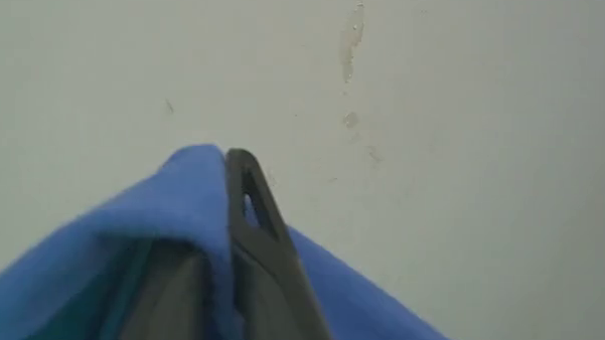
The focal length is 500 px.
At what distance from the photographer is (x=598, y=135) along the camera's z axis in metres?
0.613

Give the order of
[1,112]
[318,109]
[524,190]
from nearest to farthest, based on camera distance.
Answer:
[1,112]
[318,109]
[524,190]

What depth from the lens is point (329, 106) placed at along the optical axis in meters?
0.477

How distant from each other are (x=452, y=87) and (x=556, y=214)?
20.1 centimetres

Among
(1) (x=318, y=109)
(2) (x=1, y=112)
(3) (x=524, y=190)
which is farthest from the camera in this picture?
(3) (x=524, y=190)

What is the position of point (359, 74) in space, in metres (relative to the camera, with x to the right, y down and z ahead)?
(0.054, -0.090, 0.475)

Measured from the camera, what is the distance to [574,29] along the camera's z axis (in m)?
0.551

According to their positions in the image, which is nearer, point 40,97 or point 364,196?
point 40,97

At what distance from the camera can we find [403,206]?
0.529m

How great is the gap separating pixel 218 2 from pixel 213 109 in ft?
0.318

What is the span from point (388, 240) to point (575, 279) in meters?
0.242

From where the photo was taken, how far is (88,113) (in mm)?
417

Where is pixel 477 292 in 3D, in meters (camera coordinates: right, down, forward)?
(0.184, 0.128, 0.581)

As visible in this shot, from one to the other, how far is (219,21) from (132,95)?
0.102 m

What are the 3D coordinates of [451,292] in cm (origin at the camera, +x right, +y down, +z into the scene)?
(15.4, 12.7, 57.2)

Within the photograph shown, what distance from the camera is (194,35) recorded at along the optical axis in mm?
423

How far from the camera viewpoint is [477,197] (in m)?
0.552

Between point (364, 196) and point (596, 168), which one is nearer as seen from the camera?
point (364, 196)

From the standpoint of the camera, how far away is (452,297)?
0.575m

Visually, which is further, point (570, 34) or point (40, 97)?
point (570, 34)

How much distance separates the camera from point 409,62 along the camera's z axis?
0.486m

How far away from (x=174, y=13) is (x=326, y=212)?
0.242 m

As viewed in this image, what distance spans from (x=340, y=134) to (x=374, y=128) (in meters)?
0.035
